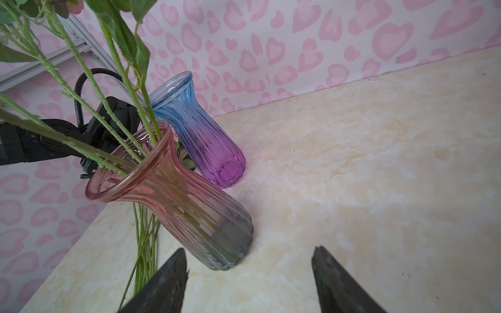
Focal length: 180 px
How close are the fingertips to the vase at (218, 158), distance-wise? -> 28.5 centimetres from the fingertips.
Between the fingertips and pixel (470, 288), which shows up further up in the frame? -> The fingertips are further up in the frame.
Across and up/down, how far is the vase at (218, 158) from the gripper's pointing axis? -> Shift 6.6 centimetres to the left and 7.8 centimetres down.
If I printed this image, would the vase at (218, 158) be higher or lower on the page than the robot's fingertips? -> The vase at (218, 158) is higher in the image.
